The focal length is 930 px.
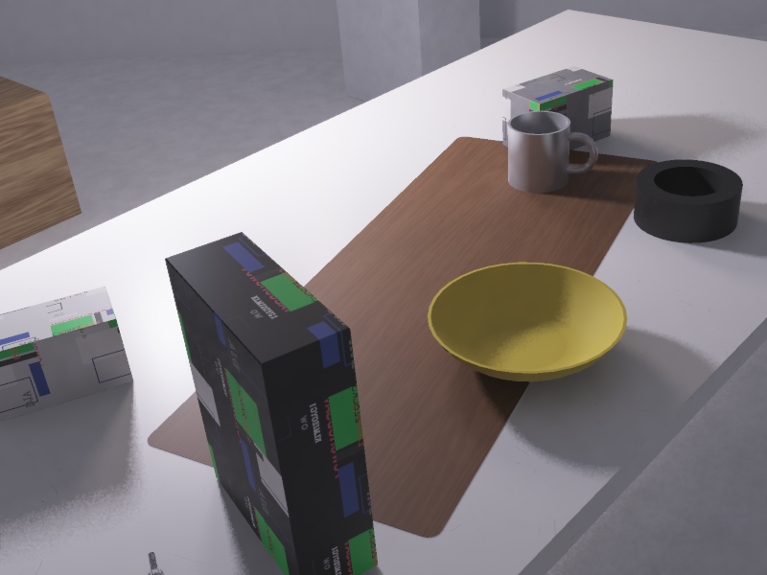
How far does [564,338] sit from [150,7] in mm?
3519

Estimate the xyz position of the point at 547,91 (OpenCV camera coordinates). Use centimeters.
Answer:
(21.6, -25.8, 122.8)

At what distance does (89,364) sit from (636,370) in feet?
1.65

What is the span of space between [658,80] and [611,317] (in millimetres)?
709

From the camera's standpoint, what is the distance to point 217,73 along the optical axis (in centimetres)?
383.2

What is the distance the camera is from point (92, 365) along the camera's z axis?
87.0cm

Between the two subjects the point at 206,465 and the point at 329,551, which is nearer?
the point at 329,551

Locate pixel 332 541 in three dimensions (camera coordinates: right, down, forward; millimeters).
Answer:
(-35, 176, 645)

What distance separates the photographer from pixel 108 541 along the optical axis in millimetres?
724

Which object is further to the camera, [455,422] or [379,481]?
[455,422]

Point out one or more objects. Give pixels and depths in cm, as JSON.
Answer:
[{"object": "bowl", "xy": [527, 320], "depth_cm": 92.4}]

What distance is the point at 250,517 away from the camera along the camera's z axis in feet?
2.34

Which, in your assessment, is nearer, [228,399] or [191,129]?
[228,399]

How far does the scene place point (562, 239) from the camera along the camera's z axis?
106.2 cm

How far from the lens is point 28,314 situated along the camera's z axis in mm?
875

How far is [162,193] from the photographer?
2907mm

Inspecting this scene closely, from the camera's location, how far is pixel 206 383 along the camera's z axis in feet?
2.25

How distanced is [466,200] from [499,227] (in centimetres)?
8.2
